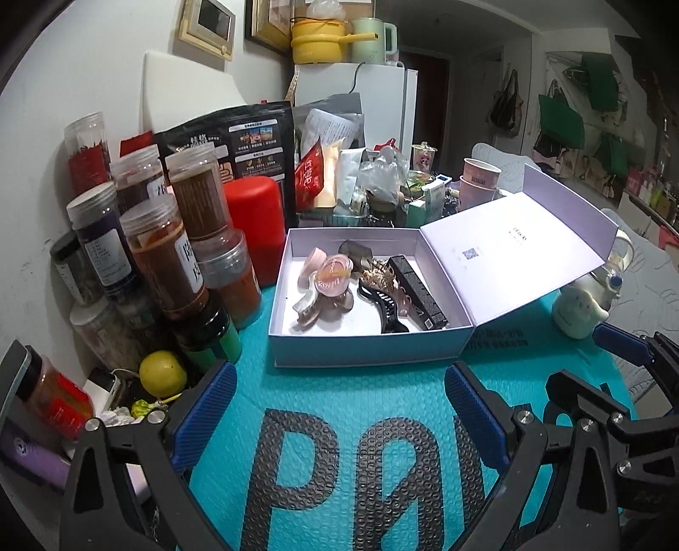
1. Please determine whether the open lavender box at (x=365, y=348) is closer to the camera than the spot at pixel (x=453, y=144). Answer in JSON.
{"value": true}
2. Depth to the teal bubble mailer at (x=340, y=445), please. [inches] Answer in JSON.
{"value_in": 8.4}
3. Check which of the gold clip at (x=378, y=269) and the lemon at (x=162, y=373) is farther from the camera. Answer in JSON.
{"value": "gold clip"}
